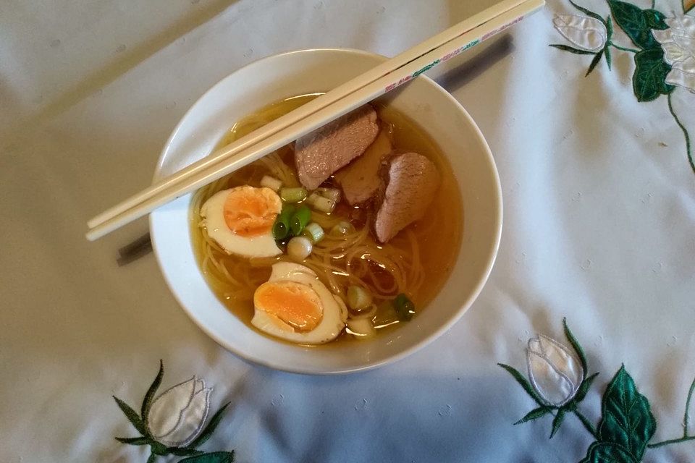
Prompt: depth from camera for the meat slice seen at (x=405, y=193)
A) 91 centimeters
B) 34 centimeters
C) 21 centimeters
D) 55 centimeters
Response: B) 34 centimeters

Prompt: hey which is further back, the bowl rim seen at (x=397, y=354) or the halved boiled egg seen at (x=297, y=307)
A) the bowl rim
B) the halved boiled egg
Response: B) the halved boiled egg

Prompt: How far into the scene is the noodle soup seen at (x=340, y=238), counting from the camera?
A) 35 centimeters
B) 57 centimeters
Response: A) 35 centimeters

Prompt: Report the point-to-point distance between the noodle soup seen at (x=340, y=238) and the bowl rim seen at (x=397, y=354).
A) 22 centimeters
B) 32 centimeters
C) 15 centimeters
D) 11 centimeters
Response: D) 11 centimeters

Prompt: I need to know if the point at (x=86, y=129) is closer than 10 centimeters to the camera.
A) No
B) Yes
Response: A) No

